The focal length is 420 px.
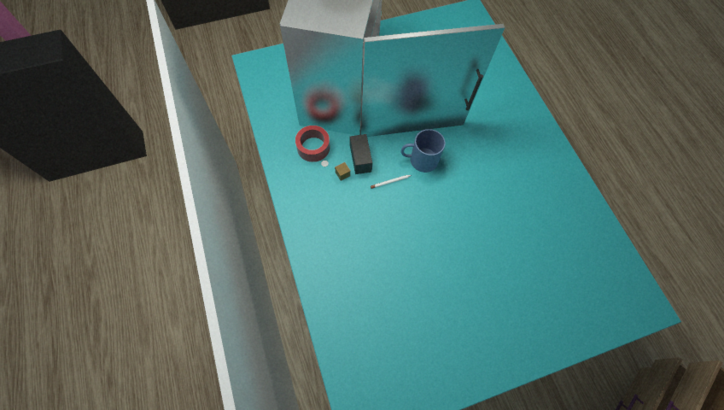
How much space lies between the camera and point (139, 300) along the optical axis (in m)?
1.86

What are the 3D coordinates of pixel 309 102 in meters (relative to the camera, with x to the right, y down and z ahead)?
(-0.160, -0.311, 1.275)

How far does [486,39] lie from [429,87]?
0.666 feet

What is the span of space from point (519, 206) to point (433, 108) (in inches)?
15.97

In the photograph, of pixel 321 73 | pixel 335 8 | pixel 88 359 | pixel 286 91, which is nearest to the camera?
pixel 335 8

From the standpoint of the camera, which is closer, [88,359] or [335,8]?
[335,8]

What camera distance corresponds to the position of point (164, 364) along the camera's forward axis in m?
1.75

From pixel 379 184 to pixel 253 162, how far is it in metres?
1.06

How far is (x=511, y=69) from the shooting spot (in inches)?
59.85

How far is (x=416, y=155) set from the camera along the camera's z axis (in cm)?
128.4

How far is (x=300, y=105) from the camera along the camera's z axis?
129.6 centimetres

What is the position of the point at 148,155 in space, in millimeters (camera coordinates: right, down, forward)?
(-1097, -257, 2156)

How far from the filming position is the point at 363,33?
1.01m

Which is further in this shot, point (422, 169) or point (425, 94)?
point (422, 169)

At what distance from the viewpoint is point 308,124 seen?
138.2 centimetres

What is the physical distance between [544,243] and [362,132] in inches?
25.81

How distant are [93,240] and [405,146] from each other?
1593mm

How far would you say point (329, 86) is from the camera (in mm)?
1189

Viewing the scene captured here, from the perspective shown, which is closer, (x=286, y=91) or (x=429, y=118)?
(x=429, y=118)

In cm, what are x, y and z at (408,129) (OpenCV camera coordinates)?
(15.4, -25.0, 138.3)

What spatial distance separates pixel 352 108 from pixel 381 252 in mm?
439

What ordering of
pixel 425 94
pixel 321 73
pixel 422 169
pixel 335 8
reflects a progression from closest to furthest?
pixel 335 8 → pixel 321 73 → pixel 425 94 → pixel 422 169

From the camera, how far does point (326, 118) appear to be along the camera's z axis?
1332mm
